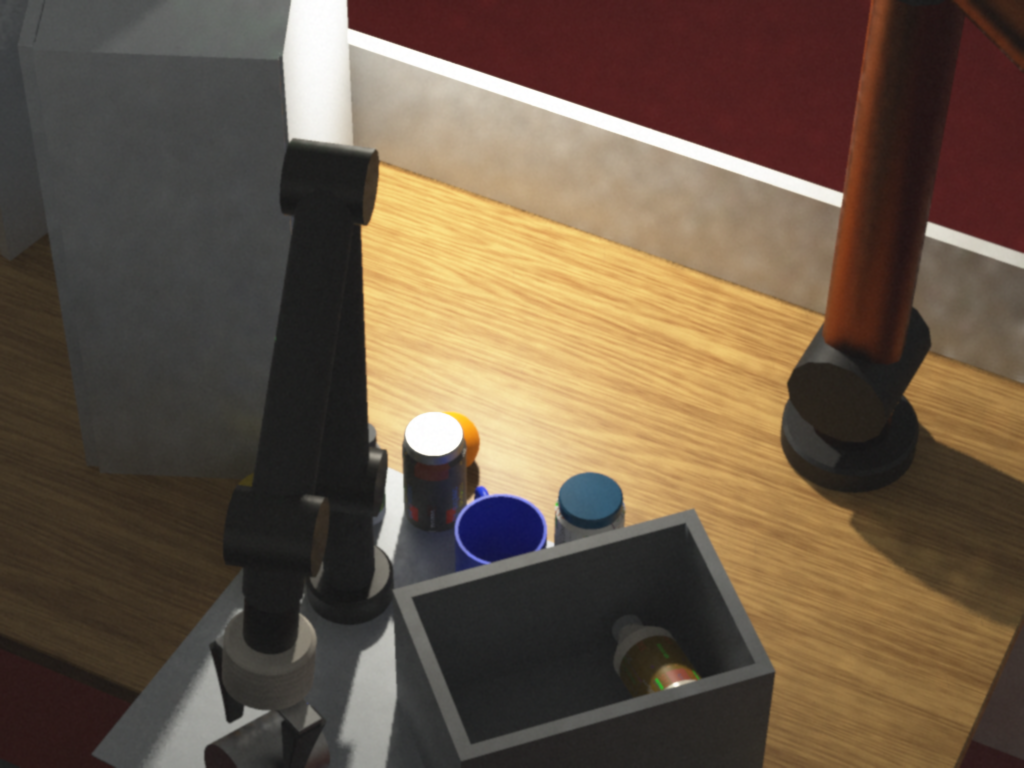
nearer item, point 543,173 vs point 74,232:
point 74,232
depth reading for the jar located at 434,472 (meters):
2.78
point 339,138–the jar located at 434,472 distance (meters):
0.45
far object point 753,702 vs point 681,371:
point 681,371
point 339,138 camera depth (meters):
3.04
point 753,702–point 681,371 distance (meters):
0.54
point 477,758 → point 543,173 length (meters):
0.85
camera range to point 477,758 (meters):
2.47
